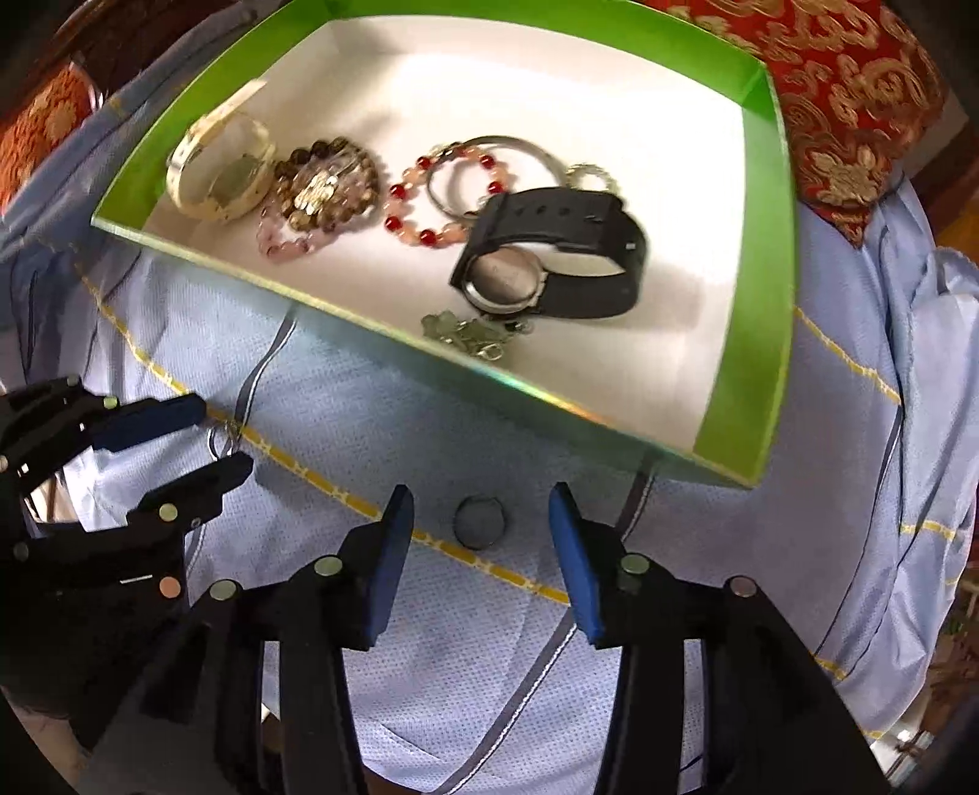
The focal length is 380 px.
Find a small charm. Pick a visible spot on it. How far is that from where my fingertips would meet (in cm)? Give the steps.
Where the fingertips would meet: at (489, 503), depth ≈ 12.9 cm
Small charm: at (472, 334), depth ≈ 14.7 cm
Forward = object depth − fingertip depth = 14.7 − 12.9 = 1.8 cm
Right of the fingertips ≈ -0.7 cm
Down from the fingertips ≈ -6.2 cm
Straight-line distance = √(forward² + right² + down²) = √(1.8² + (-0.7)² + (-6.2)²) = 6.5 cm
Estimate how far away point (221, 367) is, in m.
0.160
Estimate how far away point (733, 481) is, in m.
0.076
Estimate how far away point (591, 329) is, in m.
0.153
